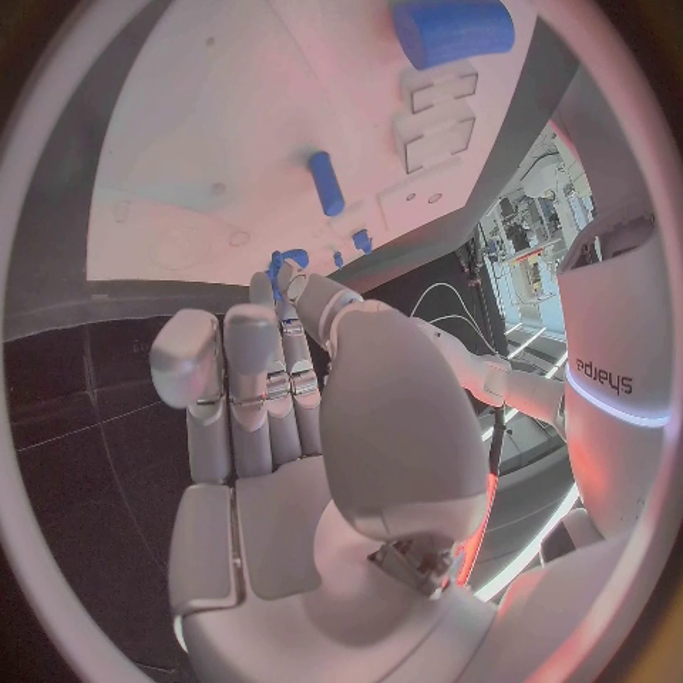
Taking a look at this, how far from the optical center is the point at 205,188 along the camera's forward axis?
11.0cm

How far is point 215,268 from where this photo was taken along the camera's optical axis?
21.4cm

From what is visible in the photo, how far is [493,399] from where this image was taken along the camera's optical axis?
41.1 cm

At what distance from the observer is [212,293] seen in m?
0.272

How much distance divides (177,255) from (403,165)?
239 mm

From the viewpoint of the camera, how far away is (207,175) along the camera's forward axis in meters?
0.101

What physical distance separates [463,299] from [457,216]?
0.427m

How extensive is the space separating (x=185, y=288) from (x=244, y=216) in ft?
0.454

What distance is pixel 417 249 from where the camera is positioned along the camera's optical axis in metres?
0.470

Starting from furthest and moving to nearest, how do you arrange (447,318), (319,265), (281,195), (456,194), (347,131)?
(447,318) > (319,265) > (456,194) > (281,195) > (347,131)

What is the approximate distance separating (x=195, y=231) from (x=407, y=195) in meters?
0.248

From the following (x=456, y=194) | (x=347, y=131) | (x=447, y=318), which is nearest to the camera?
(x=347, y=131)

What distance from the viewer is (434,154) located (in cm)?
12.8

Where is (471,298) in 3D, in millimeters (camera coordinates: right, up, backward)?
(559, 141, -662)

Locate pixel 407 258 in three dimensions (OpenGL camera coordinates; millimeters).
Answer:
(216, 197, -526)

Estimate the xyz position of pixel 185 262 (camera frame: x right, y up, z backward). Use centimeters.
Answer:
(-17.0, 7.2, -17.3)

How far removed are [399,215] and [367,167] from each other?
0.125m

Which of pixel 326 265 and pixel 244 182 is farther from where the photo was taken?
pixel 326 265

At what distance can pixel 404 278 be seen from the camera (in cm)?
73.0

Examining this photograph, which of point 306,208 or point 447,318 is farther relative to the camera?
point 447,318

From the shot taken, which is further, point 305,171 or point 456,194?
point 456,194

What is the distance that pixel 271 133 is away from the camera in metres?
0.095

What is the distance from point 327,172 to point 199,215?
11.4 cm
